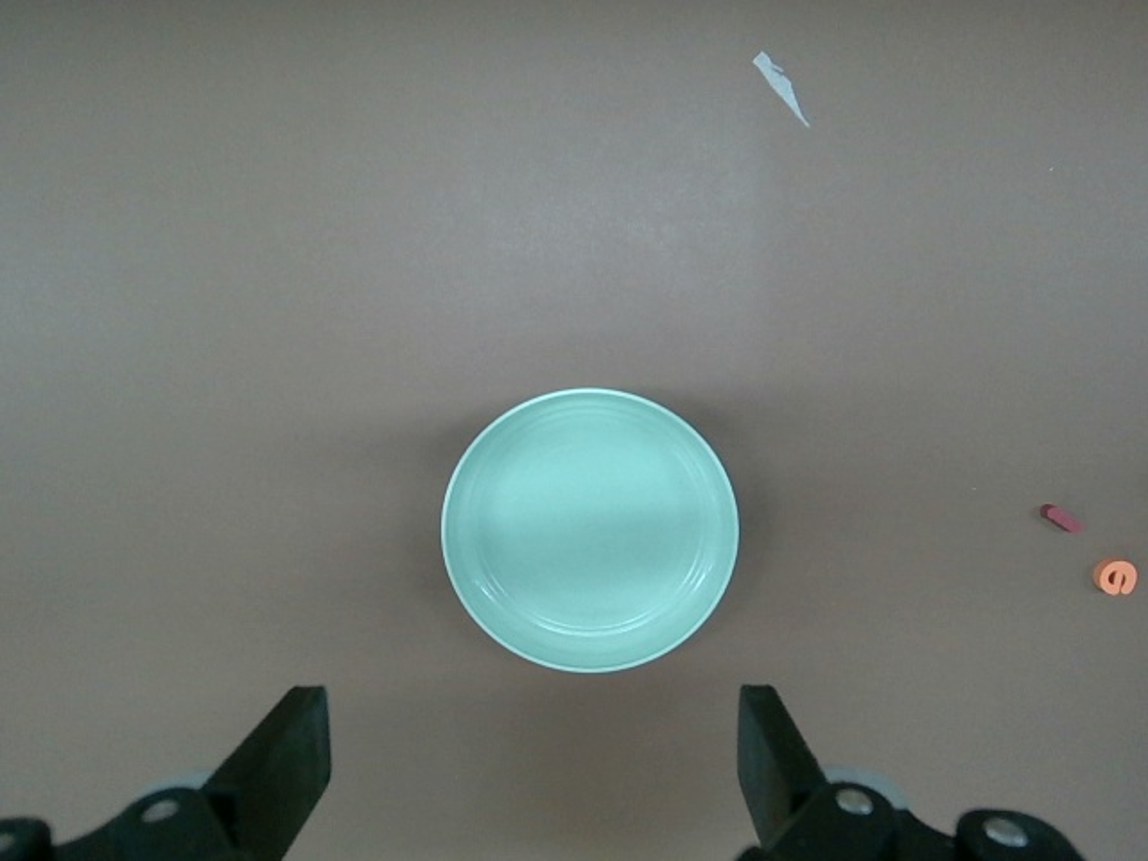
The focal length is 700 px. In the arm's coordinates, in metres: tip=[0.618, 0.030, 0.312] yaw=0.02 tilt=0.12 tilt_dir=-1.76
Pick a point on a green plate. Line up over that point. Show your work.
Green plate: pixel (592, 510)
Going straight down, the gripper lands at: (576, 435)
Gap right in the image ≈ 0.011 m
Gap up in the image ≈ -0.053 m
Image right, in the arm's axes = (cos(yaw), sin(yaw)) = (cos(0.02), sin(0.02)) = (1.000, 0.020)
Image up, in the arm's axes = (-sin(yaw), cos(yaw)) = (-0.020, 1.000)
Move = gap right × image right + gap up × image up = 0.011 × (1.000, 0.020) + (-0.053) × (-0.020, 1.000) = (0.012, -0.053) m
New position = tip + move = (0.618, 0.030) + (0.012, -0.053) = (0.630, -0.023) m
Distance to move = √(0.012² + (-0.053)²) = 0.054 m
Already lined up (within 0.02 m)? 0.054 ≥ 0.02, so no
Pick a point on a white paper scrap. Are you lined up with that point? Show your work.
White paper scrap: pixel (772, 70)
Going straight down, the gripper lands at: (576, 435)
Gap right in the image ≈ 0.127 m
Gap up in the image ≈ 0.230 m
Image right, in the arm's axes = (cos(yaw), sin(yaw)) = (cos(0.02), sin(0.02)) = (1.000, 0.020)
Image up, in the arm's axes = (-sin(yaw), cos(yaw)) = (-0.020, 1.000)
Move = gap right × image right + gap up × image up = 0.127 × (1.000, 0.020) + 0.230 × (-0.020, 1.000) = (0.122, 0.233) m
New position = tip + move = (0.618, 0.030) + (0.122, 0.233) = (0.740, 0.263) m
Distance to move = √(0.122² + 0.233²) = 0.263 m
Lined up (within 0.02 m)? 0.263 ≥ 0.02, so no
